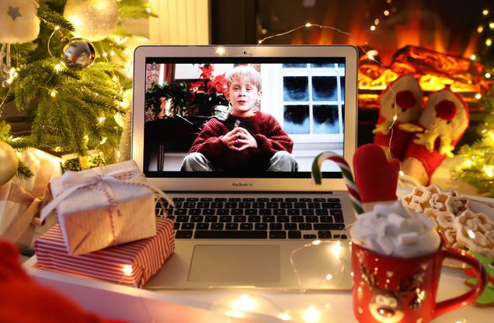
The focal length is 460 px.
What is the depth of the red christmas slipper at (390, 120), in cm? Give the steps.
Opposite edges: (410, 75), (385, 146)
True size across the view ≈ 28.0 cm
Size in the image = √((410 − 385)² + (146 − 75)²) = 75 px
Depth = focal length × true size / size in the image = 460 × 28.0 / 75 = 171.7 cm
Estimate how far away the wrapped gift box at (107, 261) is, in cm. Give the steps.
Opposite edges: (35, 258), (174, 249)
True size across the view ≈ 17.0 cm
Size in the image = √((174 − 35)² + (258 − 249)²) = 139 px
Depth = focal length × true size / size in the image = 460 × 17.0 / 139 = 56.3 cm
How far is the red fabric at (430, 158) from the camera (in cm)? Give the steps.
Opposite edges: (440, 138), (409, 176)
True size across the view ≈ 17.6 cm
Size in the image = √((440 − 409)² + (176 − 138)²) = 49 px
Depth = focal length × true size / size in the image = 460 × 17.6 / 49 = 165.2 cm
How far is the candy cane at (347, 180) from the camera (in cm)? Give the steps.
Opposite edges: (311, 173), (364, 211)
True size across the view ≈ 7.2 cm
Size in the image = √((364 − 311)² + (211 − 173)²) = 65 px
Depth = focal length × true size / size in the image = 460 × 7.2 / 65 = 51.0 cm
